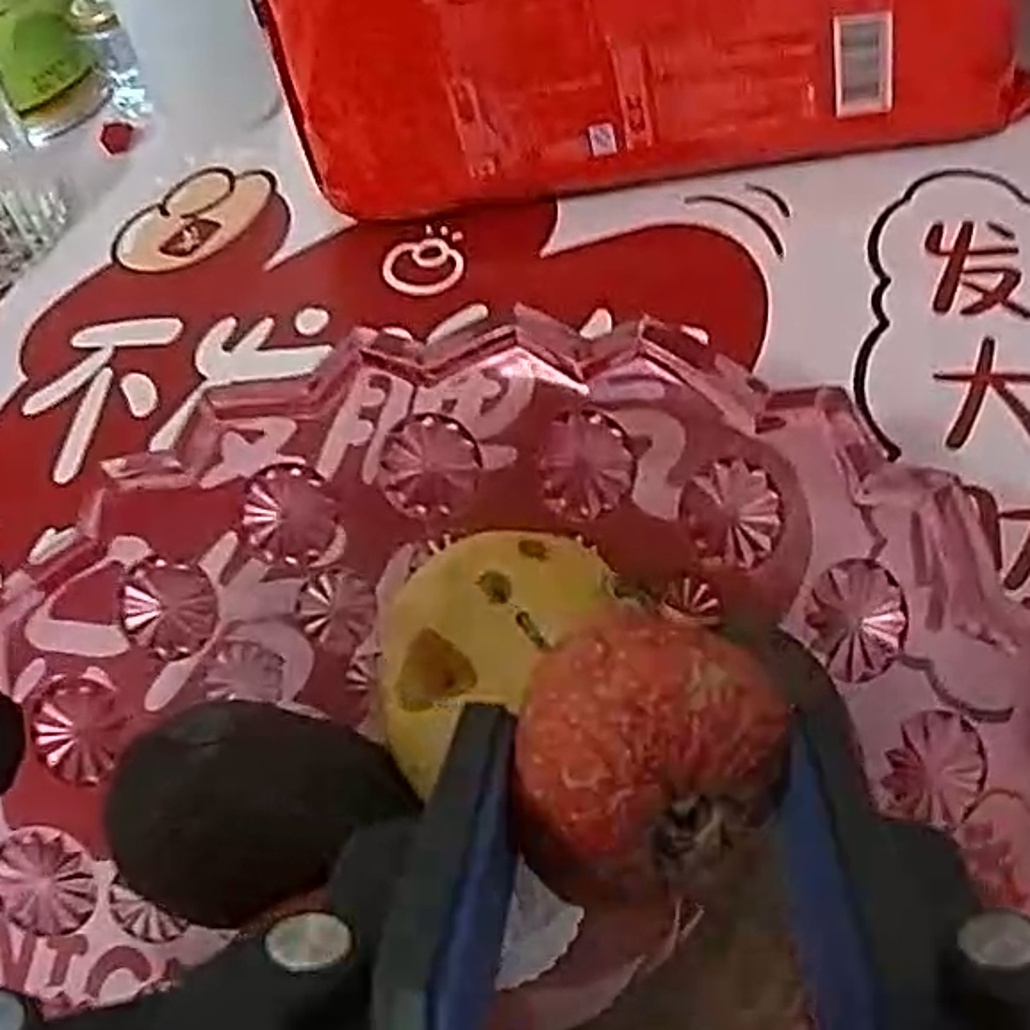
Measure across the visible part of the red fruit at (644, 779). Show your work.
Real span ≈ 3.0 cm
Edges: (632, 891), (664, 614)
Span in pixels = √((664 - 632)² + (891 - 614)²) = 279 px
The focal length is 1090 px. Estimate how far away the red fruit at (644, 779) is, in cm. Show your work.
Depth = focal length × real span / span in pixels = 1090 × 3.0 / 279 = 11.7 cm
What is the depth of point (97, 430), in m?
0.38
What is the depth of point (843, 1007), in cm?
7.9
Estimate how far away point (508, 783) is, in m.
0.11
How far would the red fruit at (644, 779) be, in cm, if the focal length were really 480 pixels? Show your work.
Depth = focal length × real span / span in pixels = 480 × 3.0 / 279 = 5.2 cm
